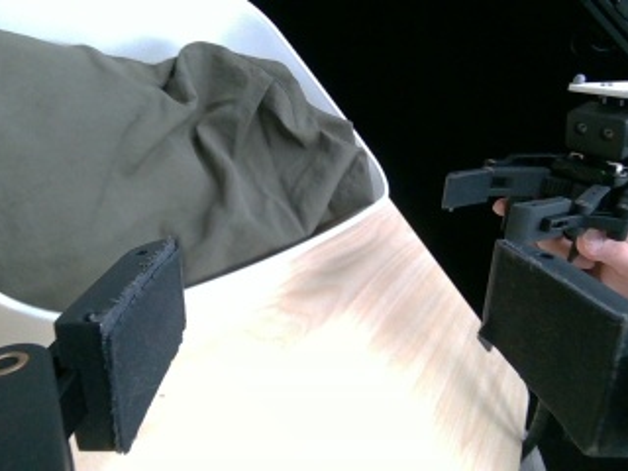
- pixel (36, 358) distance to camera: 2.3 inches.
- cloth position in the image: (106, 167)
